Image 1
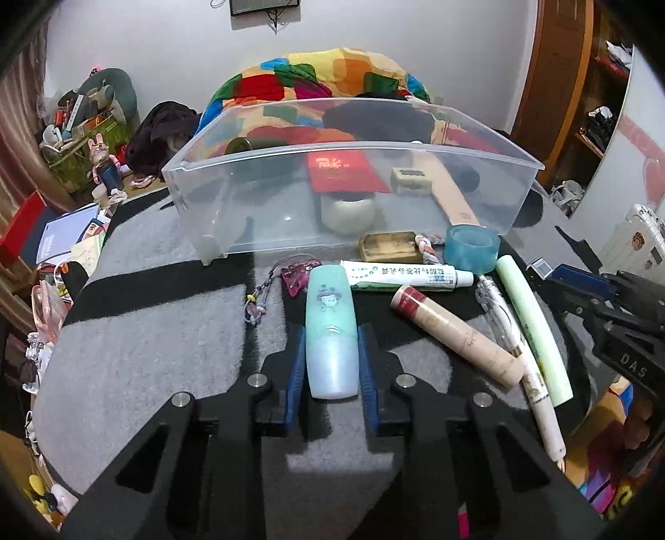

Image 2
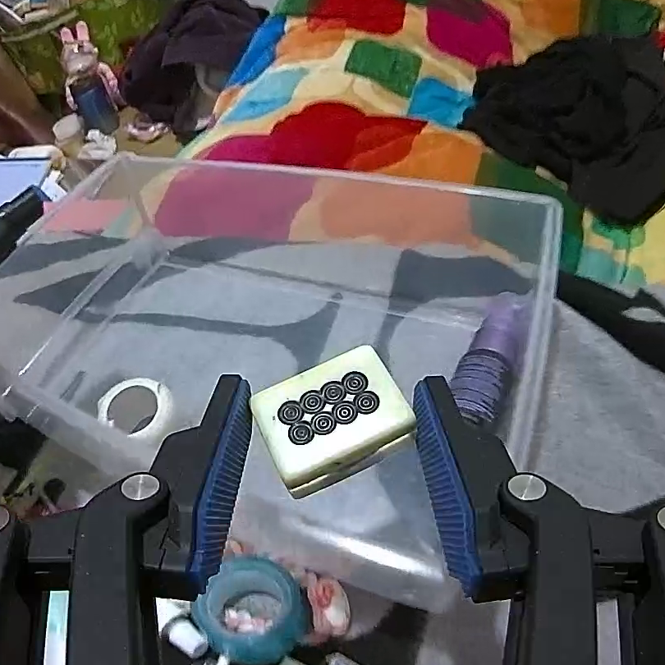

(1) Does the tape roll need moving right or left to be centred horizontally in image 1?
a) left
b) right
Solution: a
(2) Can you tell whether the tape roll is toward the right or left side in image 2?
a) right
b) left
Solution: b
